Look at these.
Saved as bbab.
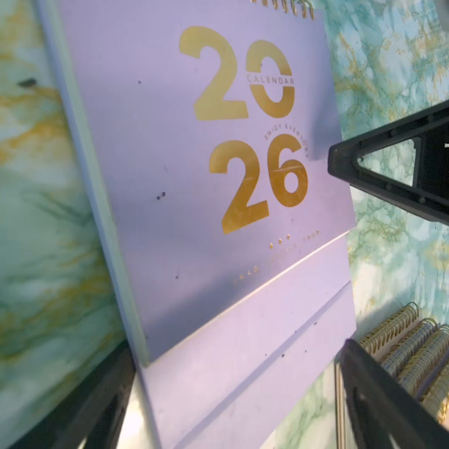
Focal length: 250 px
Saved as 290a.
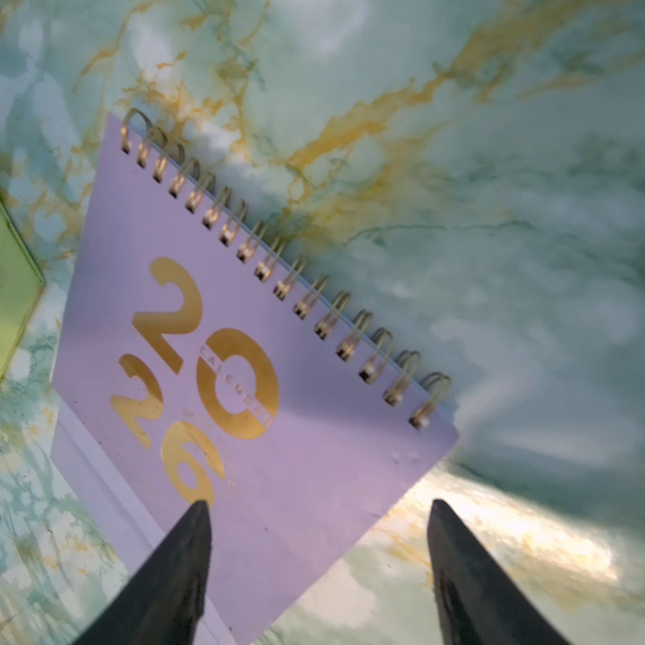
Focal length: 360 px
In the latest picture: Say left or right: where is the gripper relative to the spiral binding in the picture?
right

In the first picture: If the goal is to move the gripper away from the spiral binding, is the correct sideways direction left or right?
left

